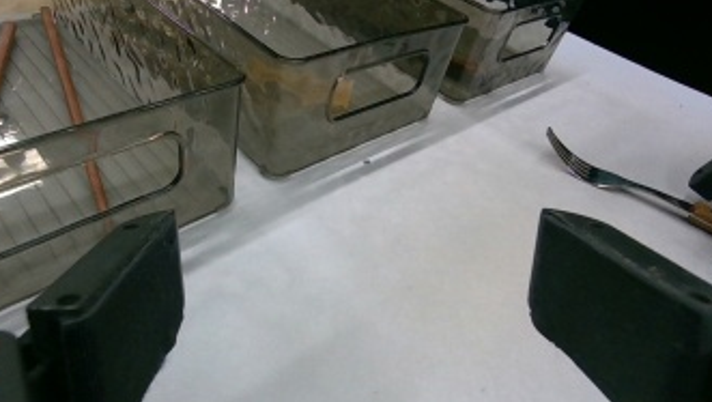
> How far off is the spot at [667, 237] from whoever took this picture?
about 0.309 meters
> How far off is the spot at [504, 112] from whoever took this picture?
about 0.389 meters
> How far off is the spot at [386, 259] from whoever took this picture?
about 0.242 meters
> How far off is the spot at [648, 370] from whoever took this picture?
about 0.074 meters
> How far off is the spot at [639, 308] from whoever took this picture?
about 0.074 meters
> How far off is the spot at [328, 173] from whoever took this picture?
about 0.282 meters
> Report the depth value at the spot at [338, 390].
about 0.185 meters
